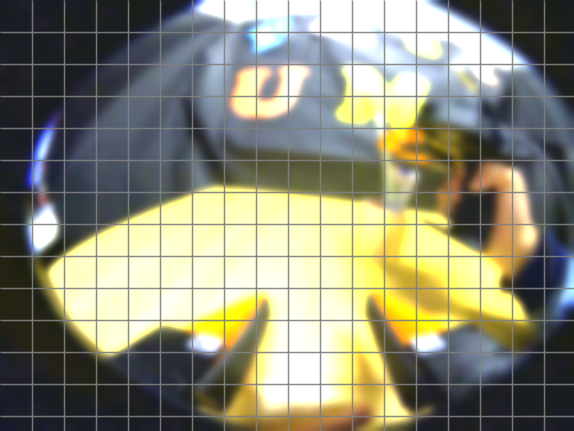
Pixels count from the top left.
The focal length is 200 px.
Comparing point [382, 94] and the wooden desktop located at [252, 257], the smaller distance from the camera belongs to the wooden desktop located at [252, 257].
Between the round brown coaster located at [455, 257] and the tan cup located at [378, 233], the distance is 21 centimeters.
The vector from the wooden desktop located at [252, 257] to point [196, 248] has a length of 9 centimeters.
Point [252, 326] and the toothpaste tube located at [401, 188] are 28 centimeters apart.
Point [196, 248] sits 28 centimeters from the camera.
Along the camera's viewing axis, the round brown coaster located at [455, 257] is 27 centimeters out.
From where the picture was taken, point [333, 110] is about 58 centimeters away.
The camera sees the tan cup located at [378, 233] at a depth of 26 centimeters.
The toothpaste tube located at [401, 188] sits 25 centimeters from the camera.
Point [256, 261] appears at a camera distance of 26 centimeters.
